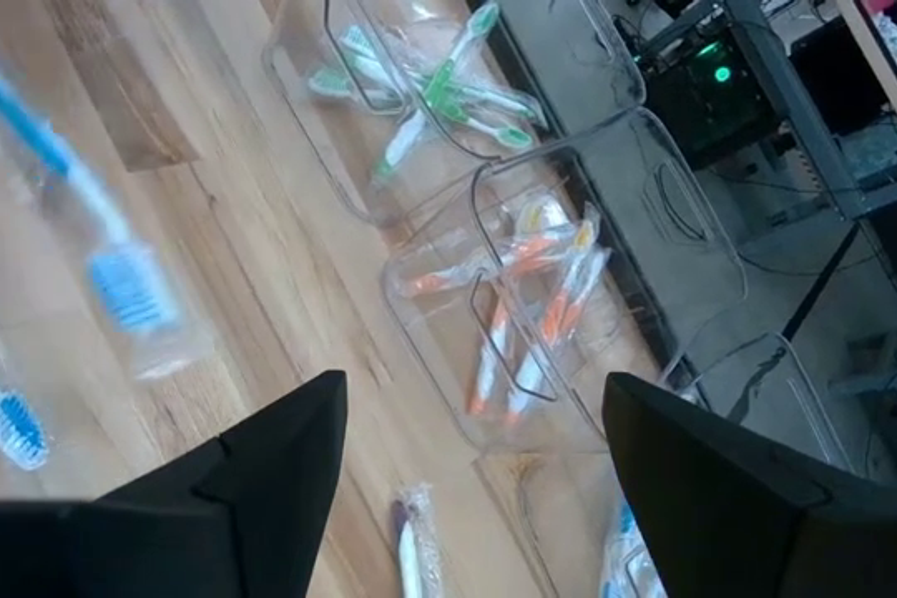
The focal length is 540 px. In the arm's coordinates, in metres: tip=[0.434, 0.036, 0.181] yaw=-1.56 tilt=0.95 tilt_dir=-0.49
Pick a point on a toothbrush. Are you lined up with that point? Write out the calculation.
Toothbrush: at (10, 421)
Where the gripper would land if lowered vertically: (222, 483)
Gap right in the picture ≈ -0.087 m
Gap up in the picture ≈ 0.016 m
Picture right, in the arm's axes = (cos(yaw), sin(yaw)) = (cos(-1.56), sin(-1.56)) = (0.011, -1.000)
Picture up, in the arm's axes = (-sin(yaw), cos(yaw)) = (1.000, 0.011)
Move = gap right × picture right + gap up × picture up = -0.087 × (0.011, -1.000) + 0.016 × (1.000, 0.011) = (0.015, 0.087) m
Target = tip + move = (0.434, 0.036) + (0.015, 0.087) = (0.449, 0.123) m
Length of the move = √(0.015² + 0.087²) = 0.088 m
Lined up (within 0.02 m)? 0.088 ≥ 0.02, so no
